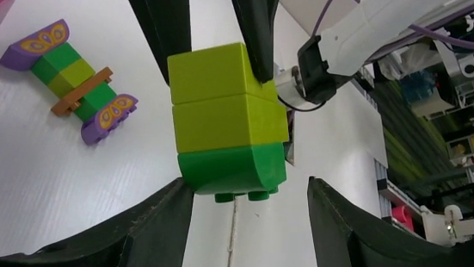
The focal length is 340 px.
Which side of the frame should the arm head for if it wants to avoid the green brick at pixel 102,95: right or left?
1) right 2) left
1
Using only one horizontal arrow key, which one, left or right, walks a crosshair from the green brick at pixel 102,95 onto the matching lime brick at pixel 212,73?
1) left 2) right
2
